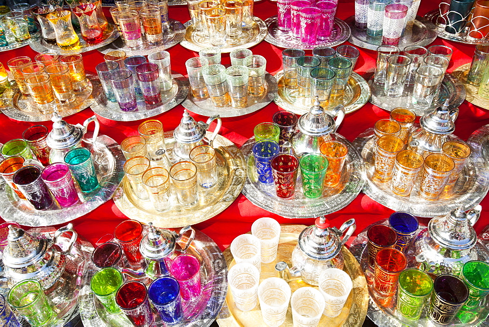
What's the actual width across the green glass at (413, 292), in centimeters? Around 5.5cm
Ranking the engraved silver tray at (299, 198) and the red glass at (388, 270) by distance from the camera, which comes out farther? The engraved silver tray
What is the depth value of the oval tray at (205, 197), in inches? Around 43.4in
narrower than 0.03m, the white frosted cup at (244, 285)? No
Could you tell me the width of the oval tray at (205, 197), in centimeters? Around 26.4cm
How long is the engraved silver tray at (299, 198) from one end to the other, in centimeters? Around 24.8cm
